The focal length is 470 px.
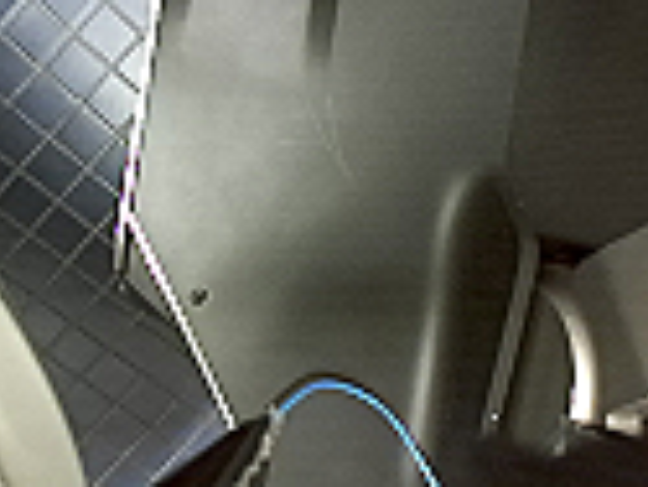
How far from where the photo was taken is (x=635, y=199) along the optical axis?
341 millimetres

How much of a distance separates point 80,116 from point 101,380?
318mm

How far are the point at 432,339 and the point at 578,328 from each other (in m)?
0.09

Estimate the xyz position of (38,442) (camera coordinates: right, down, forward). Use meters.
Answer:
(-0.109, 0.077, 0.176)

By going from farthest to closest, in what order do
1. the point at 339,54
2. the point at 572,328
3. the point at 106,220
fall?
the point at 106,220 → the point at 339,54 → the point at 572,328

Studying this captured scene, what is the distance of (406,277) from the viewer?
0.29 meters

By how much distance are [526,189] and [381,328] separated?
14.5 centimetres

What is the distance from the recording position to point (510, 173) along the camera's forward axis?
0.32 meters

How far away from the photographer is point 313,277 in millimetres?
280

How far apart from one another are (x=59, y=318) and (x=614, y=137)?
1.964ft

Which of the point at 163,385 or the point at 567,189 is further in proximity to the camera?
the point at 163,385

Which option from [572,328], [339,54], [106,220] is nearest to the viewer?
[572,328]

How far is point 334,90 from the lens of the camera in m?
0.28

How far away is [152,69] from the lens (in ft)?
0.86

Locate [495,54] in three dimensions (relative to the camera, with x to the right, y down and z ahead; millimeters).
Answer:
(109, -120, 295)

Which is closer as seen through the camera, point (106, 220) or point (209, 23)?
point (209, 23)

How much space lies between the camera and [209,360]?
0.27 metres

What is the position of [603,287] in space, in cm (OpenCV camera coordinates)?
(13.8, 2.2, 22.6)

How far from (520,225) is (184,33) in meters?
0.22

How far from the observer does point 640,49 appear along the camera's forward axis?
351 millimetres

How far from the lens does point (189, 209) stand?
0.27 m

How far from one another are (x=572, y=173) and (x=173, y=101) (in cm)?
27.5

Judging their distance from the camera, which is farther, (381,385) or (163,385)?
(163,385)
